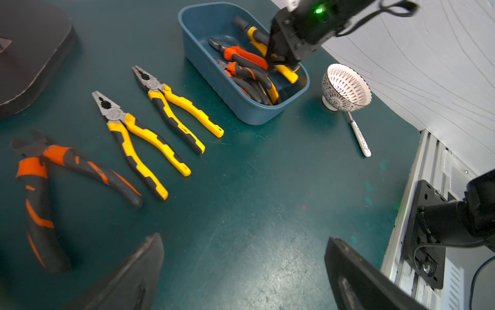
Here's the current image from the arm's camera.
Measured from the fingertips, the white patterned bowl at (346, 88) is 44.1 cm away.
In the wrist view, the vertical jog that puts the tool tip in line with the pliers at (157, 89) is 4.3 cm up.
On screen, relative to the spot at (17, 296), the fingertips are higher.
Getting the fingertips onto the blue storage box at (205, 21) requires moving 7.8 cm left, 14.6 cm up and 35.5 cm forward.
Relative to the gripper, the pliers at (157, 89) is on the left.
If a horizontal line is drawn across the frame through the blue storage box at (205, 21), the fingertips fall below it.
